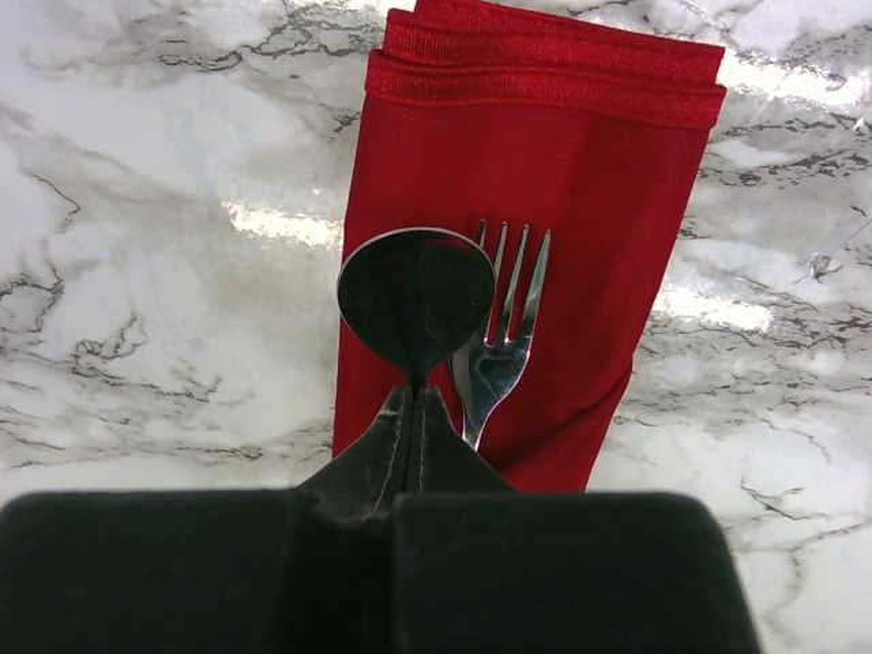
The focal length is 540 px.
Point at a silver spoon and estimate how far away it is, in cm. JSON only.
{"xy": [416, 289], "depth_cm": 12.7}
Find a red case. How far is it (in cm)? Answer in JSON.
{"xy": [545, 191], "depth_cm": 12.6}
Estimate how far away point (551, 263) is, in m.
0.135
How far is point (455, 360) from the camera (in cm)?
14.9
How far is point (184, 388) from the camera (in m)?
0.178
